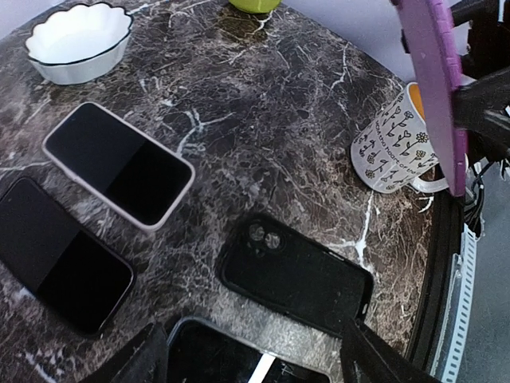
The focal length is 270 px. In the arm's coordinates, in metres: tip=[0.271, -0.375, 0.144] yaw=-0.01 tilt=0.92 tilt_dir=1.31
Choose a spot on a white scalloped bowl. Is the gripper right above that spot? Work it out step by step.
White scalloped bowl: pixel (80, 43)
Where the gripper would land: (208, 327)
Offset right in the picture ~ -0.195 m
Offset up in the picture ~ 0.307 m
Picture right, in the arm's axes = (cos(yaw), sin(yaw)) = (cos(-0.01), sin(-0.01)) = (1.000, -0.010)
Picture up, in the arm's axes = (-sin(yaw), cos(yaw)) = (0.010, 1.000)
Move = offset right * picture right + offset up * picture up = -0.195 * (1.000, -0.010) + 0.307 * (0.010, 1.000) = (-0.192, 0.309) m
Target = tip + move = (0.271, -0.375) + (-0.192, 0.309) = (0.079, -0.066) m
Distance to move = sqrt((-0.192)**2 + 0.309**2) = 0.364 m
Lined up (within 0.02 m)? 0.364 >= 0.02, so no
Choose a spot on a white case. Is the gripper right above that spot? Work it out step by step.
White case: pixel (146, 227)
Where the gripper would land: (208, 327)
Offset right in the picture ~ -0.055 m
Offset up in the picture ~ 0.078 m
Picture right, in the arm's axes = (cos(yaw), sin(yaw)) = (cos(-0.01), sin(-0.01)) = (1.000, -0.010)
Picture up, in the arm's axes = (-sin(yaw), cos(yaw)) = (0.010, 1.000)
Move = offset right * picture right + offset up * picture up = -0.055 * (1.000, -0.010) + 0.078 * (0.010, 1.000) = (-0.054, 0.079) m
Target = tip + move = (0.271, -0.375) + (-0.054, 0.079) = (0.217, -0.296) m
Distance to move = sqrt((-0.054)**2 + 0.079**2) = 0.096 m
Lined up (within 0.02 m)? 0.096 >= 0.02, so no
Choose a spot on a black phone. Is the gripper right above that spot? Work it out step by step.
Black phone: pixel (275, 266)
Where the gripper would land: (208, 327)
Offset right in the picture ~ 0.060 m
Offset up in the picture ~ 0.055 m
Picture right, in the arm's axes = (cos(yaw), sin(yaw)) = (cos(-0.01), sin(-0.01)) = (1.000, -0.010)
Picture up, in the arm's axes = (-sin(yaw), cos(yaw)) = (0.010, 1.000)
Move = offset right * picture right + offset up * picture up = 0.060 * (1.000, -0.010) + 0.055 * (0.010, 1.000) = (0.061, 0.054) m
Target = tip + move = (0.271, -0.375) + (0.061, 0.054) = (0.332, -0.321) m
Distance to move = sqrt(0.061**2 + 0.054**2) = 0.081 m
Lined up (within 0.02 m)? 0.081 >= 0.02, so no
